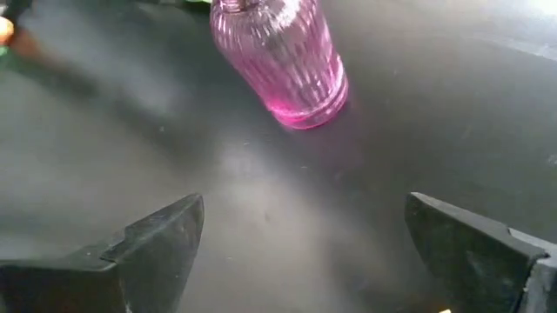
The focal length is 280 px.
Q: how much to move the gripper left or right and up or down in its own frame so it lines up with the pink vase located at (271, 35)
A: 1.7 centimeters to the left, 6.3 centimeters up
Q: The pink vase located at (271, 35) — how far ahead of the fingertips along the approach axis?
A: 6.1 centimeters
